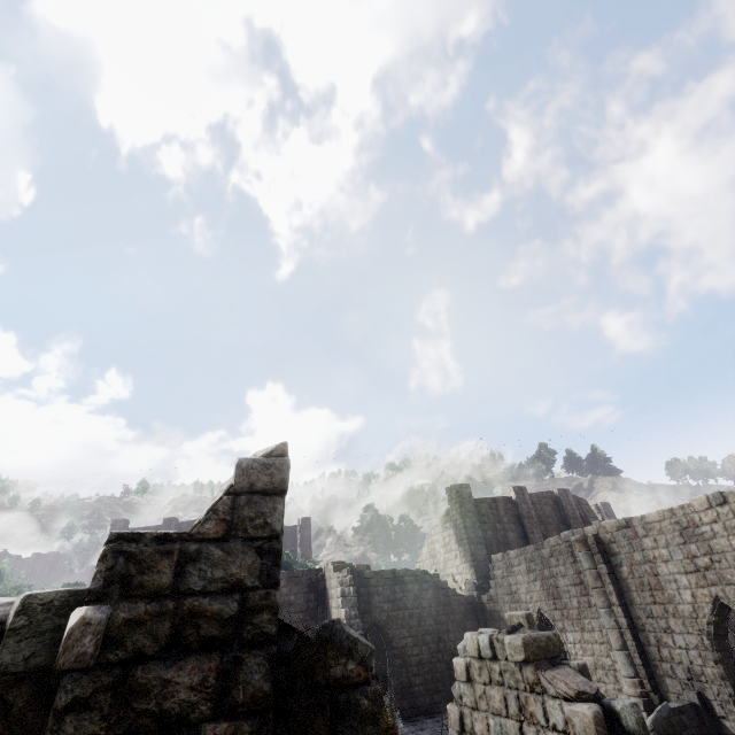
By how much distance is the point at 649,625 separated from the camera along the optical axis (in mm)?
13266

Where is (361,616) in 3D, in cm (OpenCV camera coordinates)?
(-35, 1366, 2019)

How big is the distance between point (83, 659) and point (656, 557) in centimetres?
1720

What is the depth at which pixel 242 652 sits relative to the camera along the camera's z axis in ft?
8.55

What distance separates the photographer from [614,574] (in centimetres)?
1463

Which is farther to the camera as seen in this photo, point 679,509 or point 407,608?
point 407,608

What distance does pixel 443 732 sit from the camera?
635 inches

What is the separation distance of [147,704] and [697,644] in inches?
660

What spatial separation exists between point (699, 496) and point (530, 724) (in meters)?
10.5

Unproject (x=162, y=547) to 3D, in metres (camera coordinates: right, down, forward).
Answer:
(-1.56, 1.37, 2.79)

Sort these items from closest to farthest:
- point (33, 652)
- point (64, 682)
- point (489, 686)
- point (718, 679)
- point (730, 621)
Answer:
point (64, 682) < point (33, 652) < point (489, 686) < point (718, 679) < point (730, 621)

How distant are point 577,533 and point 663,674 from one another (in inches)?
195

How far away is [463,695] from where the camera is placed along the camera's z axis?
7.66m

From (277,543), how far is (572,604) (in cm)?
1879

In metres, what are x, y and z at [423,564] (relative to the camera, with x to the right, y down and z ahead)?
(4.47, 15.82, 29.52)

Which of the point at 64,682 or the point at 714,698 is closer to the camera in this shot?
the point at 64,682

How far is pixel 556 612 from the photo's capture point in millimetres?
17000

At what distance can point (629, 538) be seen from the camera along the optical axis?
46.8 ft

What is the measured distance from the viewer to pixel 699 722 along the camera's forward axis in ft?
36.7

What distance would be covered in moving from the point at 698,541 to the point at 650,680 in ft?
17.6

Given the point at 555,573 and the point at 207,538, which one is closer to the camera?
the point at 207,538

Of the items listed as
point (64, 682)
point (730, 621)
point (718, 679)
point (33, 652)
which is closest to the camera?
point (64, 682)

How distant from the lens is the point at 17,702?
92.7 inches
